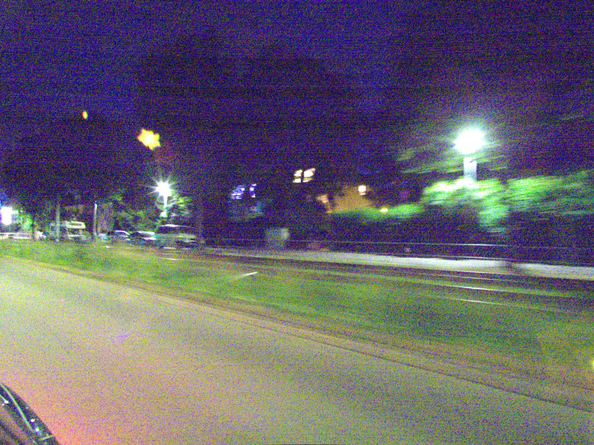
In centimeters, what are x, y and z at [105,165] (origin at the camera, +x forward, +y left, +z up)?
(3687, 2046, 551)

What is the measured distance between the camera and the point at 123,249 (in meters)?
30.7

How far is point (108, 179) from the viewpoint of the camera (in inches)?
1496

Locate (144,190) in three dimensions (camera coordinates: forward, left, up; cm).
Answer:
(4794, 2154, 410)

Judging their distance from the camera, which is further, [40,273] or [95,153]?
[95,153]

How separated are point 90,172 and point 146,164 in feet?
37.7

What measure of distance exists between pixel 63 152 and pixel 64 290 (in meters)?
32.3

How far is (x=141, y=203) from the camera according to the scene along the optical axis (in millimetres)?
47899

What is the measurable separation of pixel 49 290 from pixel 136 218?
39.2 meters

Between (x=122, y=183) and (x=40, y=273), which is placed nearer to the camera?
(x=40, y=273)

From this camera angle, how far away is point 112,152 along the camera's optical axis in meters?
41.4

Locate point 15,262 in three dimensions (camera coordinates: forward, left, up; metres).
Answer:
(17.32, 13.83, -1.82)

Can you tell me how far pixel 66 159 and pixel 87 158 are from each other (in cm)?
575

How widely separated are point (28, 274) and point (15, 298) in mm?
5982

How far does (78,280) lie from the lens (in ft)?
35.2

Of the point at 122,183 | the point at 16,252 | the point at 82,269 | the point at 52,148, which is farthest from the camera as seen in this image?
the point at 122,183

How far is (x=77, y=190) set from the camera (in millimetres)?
39075

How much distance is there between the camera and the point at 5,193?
51090 millimetres

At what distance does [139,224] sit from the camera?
48386 mm

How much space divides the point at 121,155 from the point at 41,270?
1230 inches

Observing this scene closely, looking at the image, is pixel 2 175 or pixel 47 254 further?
pixel 2 175

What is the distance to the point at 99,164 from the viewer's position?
3641cm

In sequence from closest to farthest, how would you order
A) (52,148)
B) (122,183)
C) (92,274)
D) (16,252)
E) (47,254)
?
(92,274) < (47,254) < (16,252) < (52,148) < (122,183)
